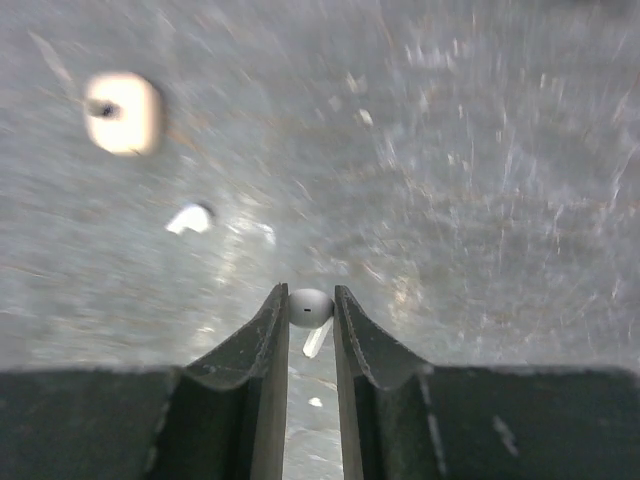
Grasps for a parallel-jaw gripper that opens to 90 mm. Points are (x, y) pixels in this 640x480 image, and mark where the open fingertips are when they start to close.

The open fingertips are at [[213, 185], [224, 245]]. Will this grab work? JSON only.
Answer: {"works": false, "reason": "slips"}

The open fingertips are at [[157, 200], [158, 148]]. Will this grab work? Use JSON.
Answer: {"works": false, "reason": "misses"}

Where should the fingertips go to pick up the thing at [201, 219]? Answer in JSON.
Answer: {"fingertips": [[196, 245], [198, 192]]}

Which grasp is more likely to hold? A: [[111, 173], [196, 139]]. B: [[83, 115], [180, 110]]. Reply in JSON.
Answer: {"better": "B", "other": "slips"}

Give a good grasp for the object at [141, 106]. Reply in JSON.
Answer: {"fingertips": [[85, 120], [178, 119]]}

